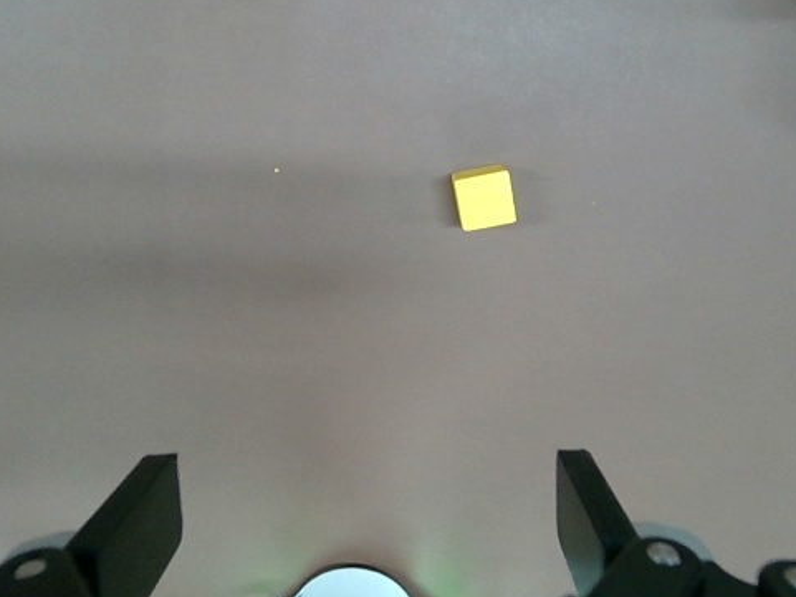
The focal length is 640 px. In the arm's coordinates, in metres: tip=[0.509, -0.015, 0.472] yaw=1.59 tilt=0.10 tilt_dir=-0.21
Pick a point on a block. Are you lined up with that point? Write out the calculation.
Block: at (484, 200)
Going straight down, the gripper lands at: (406, 187)
Offset right in the image ≈ 0.071 m
Offset up in the image ≈ -0.005 m
Image right, in the arm's axes = (cos(yaw), sin(yaw)) = (cos(1.59), sin(1.59)) = (-0.019, 1.000)
Image up, in the arm's axes = (-sin(yaw), cos(yaw)) = (-1.000, -0.019)
Move = offset right * image right + offset up * image up = 0.071 * (-0.019, 1.000) + (-0.005) * (-1.000, -0.019) = (0.004, 0.071) m
New position = tip + move = (0.509, -0.015) + (0.004, 0.071) = (0.513, 0.056) m
Length of the move = sqrt(0.004^2 + 0.071^2) = 0.071 m
Lined up (within 0.02 m)? 0.071 >= 0.02, so no
